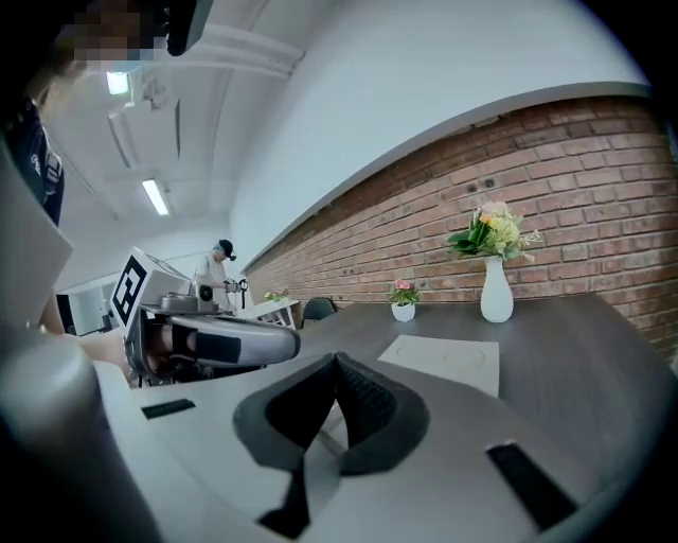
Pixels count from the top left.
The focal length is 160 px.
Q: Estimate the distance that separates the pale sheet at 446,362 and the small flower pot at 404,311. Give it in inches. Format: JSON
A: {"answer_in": 12.9}
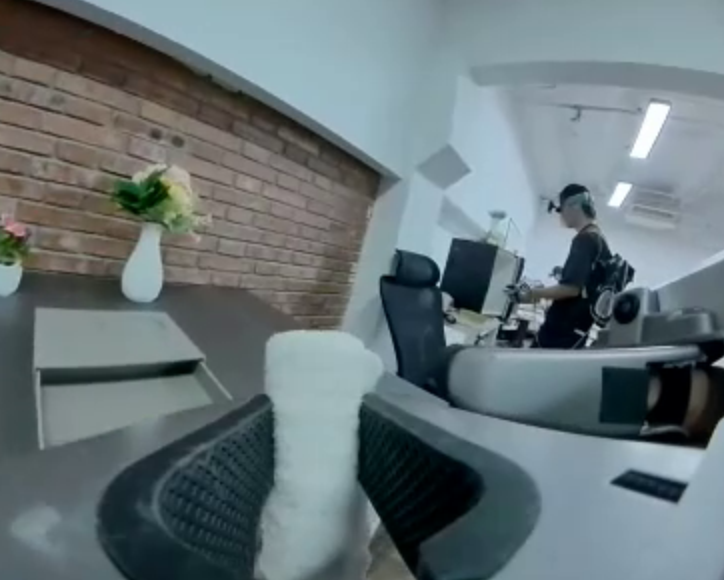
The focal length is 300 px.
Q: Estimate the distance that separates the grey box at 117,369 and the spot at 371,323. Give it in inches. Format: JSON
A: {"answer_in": 51.8}
